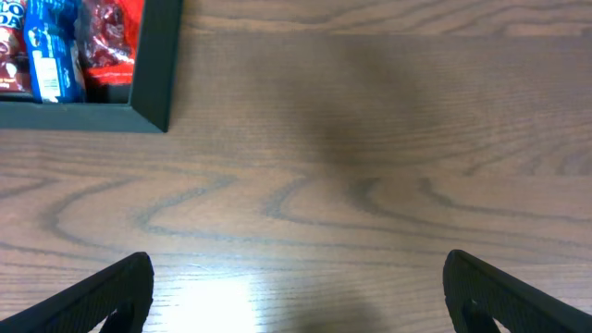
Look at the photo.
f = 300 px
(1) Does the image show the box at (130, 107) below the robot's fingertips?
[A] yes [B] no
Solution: B
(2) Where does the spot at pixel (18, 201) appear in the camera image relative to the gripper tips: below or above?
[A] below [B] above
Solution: B
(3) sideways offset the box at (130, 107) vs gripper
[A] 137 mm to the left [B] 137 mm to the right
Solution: A
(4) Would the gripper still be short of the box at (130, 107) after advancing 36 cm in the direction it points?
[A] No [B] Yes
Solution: A
